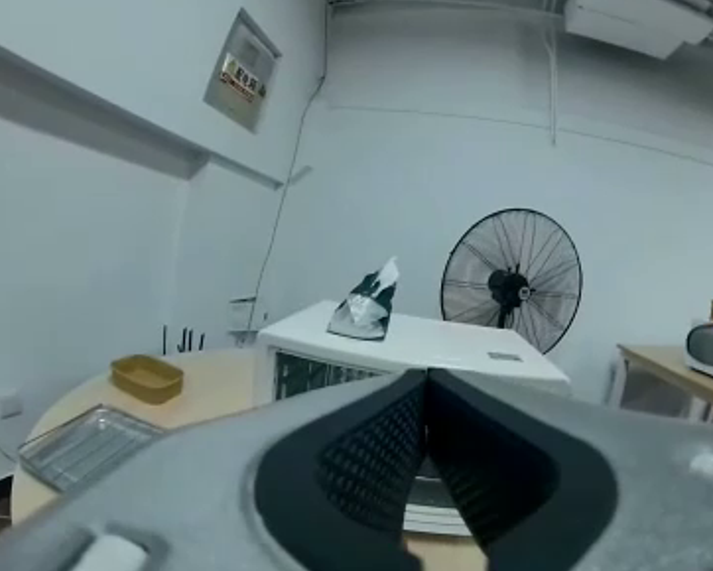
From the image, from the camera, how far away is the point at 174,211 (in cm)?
143.0

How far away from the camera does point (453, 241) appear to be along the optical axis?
1.763 meters

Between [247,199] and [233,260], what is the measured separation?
0.371 m

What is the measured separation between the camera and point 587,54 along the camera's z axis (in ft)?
4.305

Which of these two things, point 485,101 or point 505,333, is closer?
point 505,333

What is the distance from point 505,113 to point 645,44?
1.245 metres

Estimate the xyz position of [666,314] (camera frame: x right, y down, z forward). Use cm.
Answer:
(204.6, 31.7, 137.1)

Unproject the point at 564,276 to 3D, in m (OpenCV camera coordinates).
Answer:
(1.010, -0.007, 1.245)

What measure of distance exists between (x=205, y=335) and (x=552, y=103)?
8.671 feet

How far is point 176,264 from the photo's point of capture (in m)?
1.498

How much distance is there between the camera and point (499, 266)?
1.281m

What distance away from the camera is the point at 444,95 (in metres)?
1.697

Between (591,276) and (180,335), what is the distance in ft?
7.894

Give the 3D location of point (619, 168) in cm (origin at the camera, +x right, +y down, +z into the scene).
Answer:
(173.2, -72.6, 137.9)

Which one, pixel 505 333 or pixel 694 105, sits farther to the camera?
pixel 694 105

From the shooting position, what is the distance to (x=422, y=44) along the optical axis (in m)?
1.693

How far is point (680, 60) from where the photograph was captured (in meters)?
1.023

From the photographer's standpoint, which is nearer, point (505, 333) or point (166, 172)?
point (505, 333)

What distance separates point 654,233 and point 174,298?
291.9cm

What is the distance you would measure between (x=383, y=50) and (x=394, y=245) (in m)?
1.487

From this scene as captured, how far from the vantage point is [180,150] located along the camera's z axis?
4.397ft
